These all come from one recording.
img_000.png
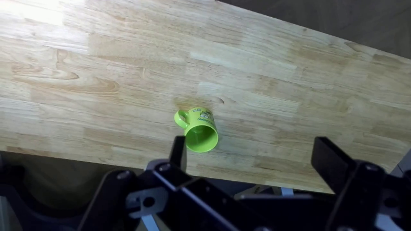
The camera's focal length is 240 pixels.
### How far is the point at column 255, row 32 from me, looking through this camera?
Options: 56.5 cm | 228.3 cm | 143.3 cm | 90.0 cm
56.5 cm

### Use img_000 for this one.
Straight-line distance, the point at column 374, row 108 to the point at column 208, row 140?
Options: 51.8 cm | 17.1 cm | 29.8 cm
51.8 cm

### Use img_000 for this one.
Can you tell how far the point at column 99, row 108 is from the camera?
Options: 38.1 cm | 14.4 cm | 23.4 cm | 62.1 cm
62.1 cm

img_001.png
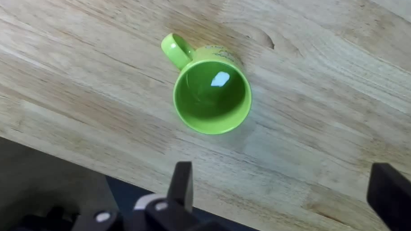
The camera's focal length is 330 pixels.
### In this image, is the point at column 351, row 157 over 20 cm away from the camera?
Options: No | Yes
Yes

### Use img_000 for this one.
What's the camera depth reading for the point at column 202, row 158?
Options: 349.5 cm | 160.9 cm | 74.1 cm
74.1 cm

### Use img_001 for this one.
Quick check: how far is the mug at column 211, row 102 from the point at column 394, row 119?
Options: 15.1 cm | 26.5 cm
26.5 cm

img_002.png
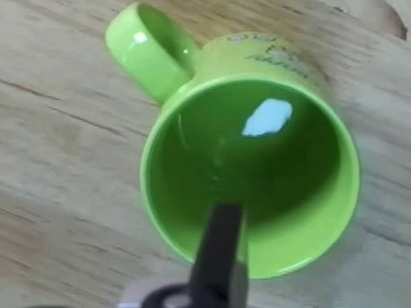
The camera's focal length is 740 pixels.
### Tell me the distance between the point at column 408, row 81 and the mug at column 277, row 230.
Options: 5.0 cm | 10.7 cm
10.7 cm

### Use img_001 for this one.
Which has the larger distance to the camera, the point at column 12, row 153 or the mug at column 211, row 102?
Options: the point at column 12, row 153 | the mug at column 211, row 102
the point at column 12, row 153

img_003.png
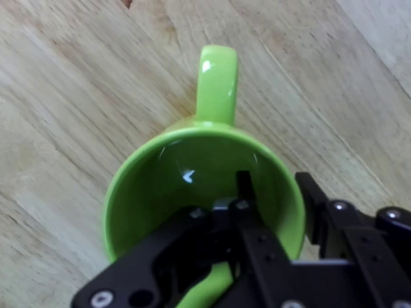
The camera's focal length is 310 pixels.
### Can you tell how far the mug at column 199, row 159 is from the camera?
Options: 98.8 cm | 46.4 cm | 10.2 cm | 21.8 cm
21.8 cm

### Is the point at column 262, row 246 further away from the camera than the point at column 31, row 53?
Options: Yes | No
No

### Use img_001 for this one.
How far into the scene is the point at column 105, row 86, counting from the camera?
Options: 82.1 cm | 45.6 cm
45.6 cm

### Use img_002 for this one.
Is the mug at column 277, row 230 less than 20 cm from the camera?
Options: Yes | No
No

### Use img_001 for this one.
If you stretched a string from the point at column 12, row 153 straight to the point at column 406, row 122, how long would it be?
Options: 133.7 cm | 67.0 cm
133.7 cm

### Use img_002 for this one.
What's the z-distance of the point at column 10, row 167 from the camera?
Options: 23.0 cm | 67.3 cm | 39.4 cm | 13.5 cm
39.4 cm

